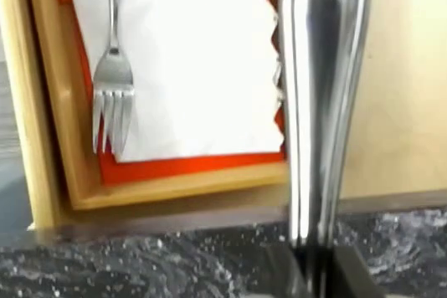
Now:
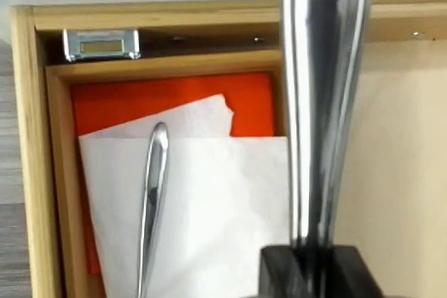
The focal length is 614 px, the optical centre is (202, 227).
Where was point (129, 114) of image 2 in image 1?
out of view
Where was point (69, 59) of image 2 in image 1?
out of view
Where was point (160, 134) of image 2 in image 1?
out of view
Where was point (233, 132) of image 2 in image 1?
out of view
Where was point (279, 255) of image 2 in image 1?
on the gripper
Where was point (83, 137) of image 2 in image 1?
out of view
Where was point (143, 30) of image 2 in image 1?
out of view
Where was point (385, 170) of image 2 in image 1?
out of view
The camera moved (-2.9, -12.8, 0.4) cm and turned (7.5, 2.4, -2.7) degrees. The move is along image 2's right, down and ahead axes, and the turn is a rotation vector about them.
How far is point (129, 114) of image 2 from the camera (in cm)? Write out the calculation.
Same point in image 1: out of view, so can't triangulate
Estimated depth: about 39.5 cm
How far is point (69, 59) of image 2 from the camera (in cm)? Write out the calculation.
Same point in image 1: out of view, so can't triangulate
Estimated depth: about 34.0 cm
